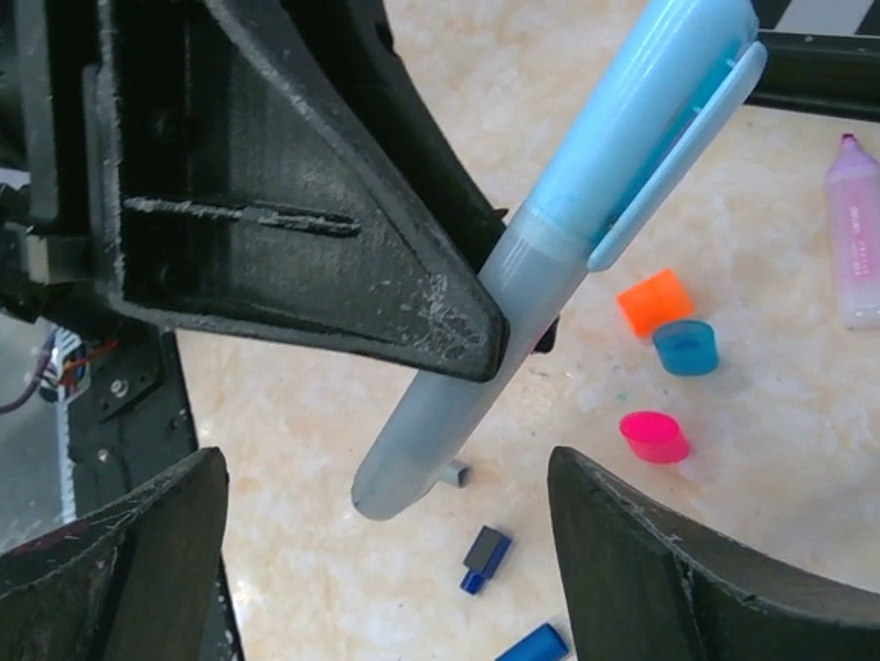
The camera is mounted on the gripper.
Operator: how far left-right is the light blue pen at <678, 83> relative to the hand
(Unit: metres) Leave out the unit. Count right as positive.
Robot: 0.043
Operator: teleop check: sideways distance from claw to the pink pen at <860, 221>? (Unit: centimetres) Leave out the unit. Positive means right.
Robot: 21.0
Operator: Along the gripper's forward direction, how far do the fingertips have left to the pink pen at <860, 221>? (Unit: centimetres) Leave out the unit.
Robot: 16.1
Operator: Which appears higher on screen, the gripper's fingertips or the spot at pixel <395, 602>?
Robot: the gripper's fingertips
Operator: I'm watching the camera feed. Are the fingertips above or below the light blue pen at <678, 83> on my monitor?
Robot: below
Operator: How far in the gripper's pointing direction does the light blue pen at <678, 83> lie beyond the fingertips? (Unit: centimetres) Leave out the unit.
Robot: 1.2
